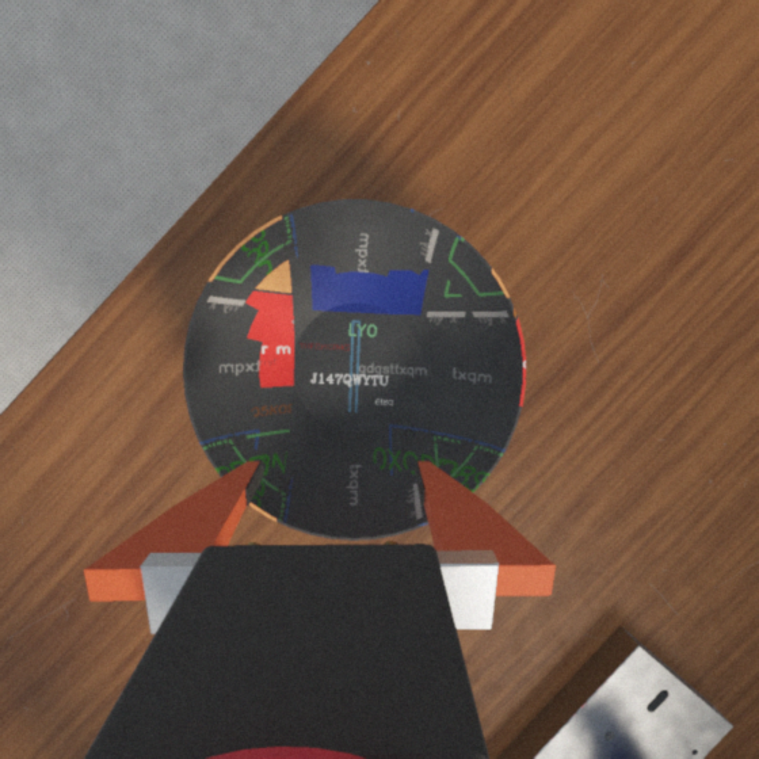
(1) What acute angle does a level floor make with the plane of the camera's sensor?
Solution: About 7°.
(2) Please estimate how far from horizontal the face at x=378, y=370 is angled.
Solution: About 0°.
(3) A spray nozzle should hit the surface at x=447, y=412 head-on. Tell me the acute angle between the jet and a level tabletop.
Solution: About 44°.
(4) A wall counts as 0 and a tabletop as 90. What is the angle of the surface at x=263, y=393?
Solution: About 45°.
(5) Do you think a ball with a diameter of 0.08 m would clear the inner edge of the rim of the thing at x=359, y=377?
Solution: Yes.
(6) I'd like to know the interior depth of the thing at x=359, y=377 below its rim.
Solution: About 0.05 m.
